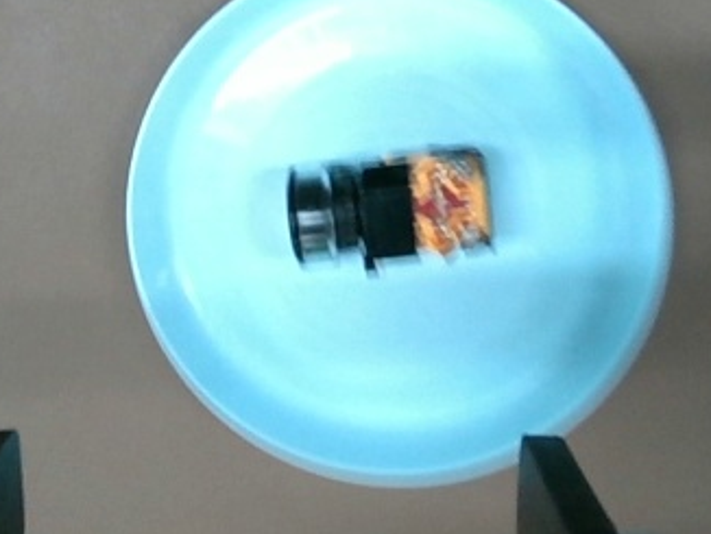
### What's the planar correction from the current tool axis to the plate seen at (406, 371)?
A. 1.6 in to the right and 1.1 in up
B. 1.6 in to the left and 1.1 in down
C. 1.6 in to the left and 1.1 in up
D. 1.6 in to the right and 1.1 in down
D.

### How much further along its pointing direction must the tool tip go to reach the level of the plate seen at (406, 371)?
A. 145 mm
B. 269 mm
A.

